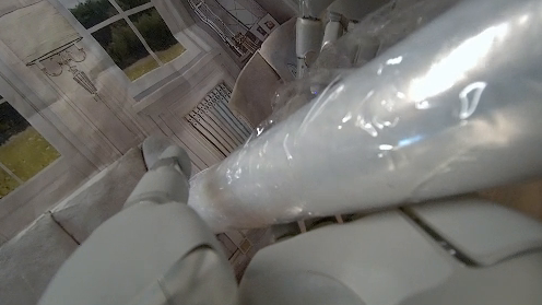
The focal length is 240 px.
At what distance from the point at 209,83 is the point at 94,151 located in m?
0.294

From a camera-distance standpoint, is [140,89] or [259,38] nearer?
[140,89]

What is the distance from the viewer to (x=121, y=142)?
0.541 m

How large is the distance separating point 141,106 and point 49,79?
165mm

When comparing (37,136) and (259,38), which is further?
(259,38)

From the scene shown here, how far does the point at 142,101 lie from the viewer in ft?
1.889

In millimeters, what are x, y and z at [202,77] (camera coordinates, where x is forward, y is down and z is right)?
(654, -180, -177)

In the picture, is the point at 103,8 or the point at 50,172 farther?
the point at 103,8

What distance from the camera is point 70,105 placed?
0.514 m

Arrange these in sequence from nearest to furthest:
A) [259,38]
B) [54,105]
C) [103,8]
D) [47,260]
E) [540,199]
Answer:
[540,199], [47,260], [54,105], [103,8], [259,38]

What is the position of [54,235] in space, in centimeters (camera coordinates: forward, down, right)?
(46.6, 14.5, -40.7)

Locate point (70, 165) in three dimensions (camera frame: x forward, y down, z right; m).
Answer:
(0.499, 0.025, -0.399)

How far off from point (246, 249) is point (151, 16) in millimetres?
574

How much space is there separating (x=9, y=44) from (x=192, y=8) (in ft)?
1.313

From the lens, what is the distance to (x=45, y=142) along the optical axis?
48.6cm

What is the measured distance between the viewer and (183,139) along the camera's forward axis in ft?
1.951

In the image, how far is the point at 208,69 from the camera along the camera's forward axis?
664 millimetres

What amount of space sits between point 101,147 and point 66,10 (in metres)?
0.285

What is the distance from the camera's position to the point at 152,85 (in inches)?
23.46

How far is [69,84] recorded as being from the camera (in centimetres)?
52.3

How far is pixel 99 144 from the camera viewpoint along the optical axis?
0.523 m

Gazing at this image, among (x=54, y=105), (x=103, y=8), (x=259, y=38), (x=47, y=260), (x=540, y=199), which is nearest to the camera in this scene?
(x=540, y=199)

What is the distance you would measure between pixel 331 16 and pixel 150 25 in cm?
54.3
